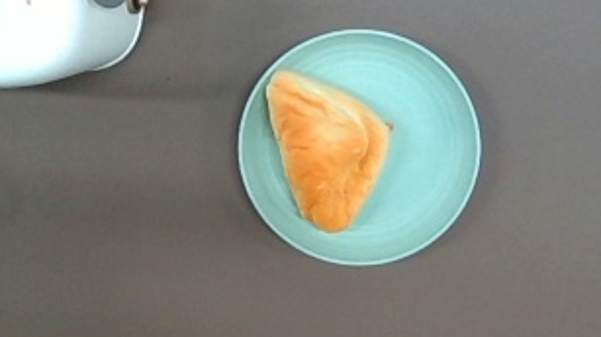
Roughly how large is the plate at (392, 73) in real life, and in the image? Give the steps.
Physical size ≈ 19.9 cm
Opposite edges: (239, 147), (480, 147)
Size in pixels = 480 - 239 = 241 px
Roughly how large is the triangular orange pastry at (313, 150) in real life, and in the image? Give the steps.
Physical size ≈ 9.5 cm
Opposite edges: (273, 131), (377, 182)
Size in pixels = √((377 - 273)² + (182 - 131)²) = 116 px
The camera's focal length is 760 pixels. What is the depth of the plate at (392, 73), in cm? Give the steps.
Depth = focal length · physical size / size in pixels = 760 · 19.9 / 241 = 62.8 cm
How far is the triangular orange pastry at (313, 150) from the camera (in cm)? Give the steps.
Depth = focal length · physical size / size in pixels = 760 · 9.5 / 116 = 62.2 cm
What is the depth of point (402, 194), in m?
0.639
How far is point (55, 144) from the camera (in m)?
0.649
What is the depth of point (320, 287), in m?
0.665
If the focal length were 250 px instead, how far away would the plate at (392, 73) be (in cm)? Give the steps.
Depth = focal length · physical size / size in pixels = 250 · 19.9 / 241 = 20.6 cm
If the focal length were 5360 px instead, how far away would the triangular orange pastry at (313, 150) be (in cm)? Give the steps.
Depth = focal length · physical size / size in pixels = 5360 · 9.5 / 116 = 439.0 cm
